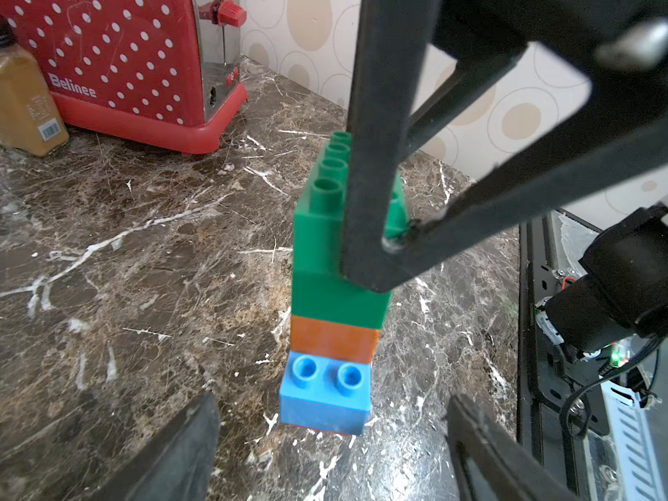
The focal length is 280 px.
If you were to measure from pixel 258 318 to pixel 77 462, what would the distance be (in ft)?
0.439

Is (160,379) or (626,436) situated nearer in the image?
(160,379)

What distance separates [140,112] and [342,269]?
13.61 inches

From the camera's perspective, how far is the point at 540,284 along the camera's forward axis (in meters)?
0.368

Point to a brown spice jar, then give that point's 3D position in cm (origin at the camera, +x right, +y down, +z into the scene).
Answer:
(6, 96), at (-29.1, -12.8, 24.3)

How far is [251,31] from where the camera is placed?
24.77 inches

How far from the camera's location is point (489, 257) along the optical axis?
1.290ft

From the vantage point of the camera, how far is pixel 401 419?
0.749 ft

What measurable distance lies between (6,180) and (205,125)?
18.9cm

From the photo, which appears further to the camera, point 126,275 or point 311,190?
point 126,275

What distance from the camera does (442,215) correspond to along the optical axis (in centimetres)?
6.5

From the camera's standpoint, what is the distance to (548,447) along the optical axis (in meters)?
0.246

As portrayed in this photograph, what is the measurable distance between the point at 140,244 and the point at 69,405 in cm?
12.9

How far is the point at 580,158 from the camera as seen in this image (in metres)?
0.049

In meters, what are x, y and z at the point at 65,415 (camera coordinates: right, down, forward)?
(-0.169, 0.097, 0.172)

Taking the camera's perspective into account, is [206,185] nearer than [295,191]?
Yes

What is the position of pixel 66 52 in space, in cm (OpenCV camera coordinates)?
(-25.9, -17.9, 26.5)

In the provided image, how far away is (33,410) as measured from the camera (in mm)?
169
